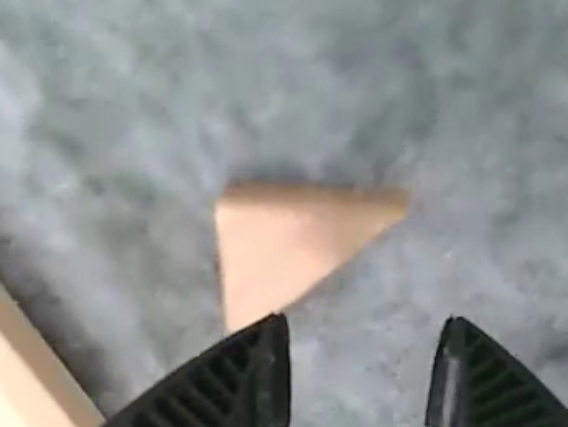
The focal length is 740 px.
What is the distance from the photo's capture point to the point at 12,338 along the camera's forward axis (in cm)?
15.7

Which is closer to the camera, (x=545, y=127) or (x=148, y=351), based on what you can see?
(x=545, y=127)

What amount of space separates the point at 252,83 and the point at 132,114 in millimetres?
23

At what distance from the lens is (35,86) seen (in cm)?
14.0

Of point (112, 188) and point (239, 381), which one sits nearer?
point (239, 381)

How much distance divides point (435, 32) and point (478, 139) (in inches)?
0.84

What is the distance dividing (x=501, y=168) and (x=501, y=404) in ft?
0.161

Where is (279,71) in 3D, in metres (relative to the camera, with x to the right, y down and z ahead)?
(-0.001, -0.025, 0.133)

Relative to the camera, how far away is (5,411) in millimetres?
170

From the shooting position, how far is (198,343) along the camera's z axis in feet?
0.527

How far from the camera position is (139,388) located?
167 mm

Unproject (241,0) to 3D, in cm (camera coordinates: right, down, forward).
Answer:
(-0.7, -3.6, 12.9)

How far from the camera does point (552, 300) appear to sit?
14.7 centimetres

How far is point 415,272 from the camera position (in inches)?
5.81

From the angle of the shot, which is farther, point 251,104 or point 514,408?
point 251,104

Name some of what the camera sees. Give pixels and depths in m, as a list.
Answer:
- tan wooden triangle (290, 243): 0.141 m

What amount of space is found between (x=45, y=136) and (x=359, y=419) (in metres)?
0.089

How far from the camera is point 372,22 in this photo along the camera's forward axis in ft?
0.419
